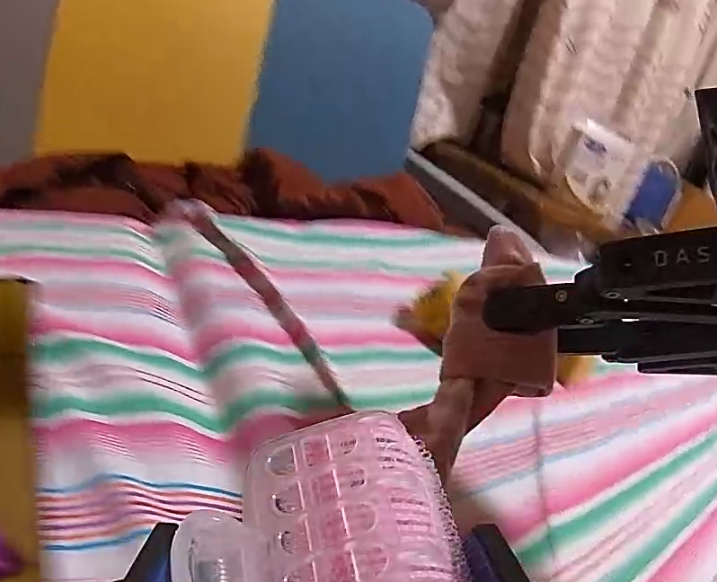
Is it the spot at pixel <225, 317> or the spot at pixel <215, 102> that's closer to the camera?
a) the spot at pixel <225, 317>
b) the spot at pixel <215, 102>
a)
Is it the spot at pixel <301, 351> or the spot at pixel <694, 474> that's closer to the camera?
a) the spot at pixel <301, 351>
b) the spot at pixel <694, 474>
a)
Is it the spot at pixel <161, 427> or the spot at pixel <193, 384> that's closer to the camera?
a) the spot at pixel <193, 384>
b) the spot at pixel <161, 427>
b)
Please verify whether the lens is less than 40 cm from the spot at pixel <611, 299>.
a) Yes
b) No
a)
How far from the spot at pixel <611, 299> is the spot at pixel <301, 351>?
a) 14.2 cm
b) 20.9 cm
b)
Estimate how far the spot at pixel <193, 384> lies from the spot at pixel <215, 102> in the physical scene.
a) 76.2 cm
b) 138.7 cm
a)
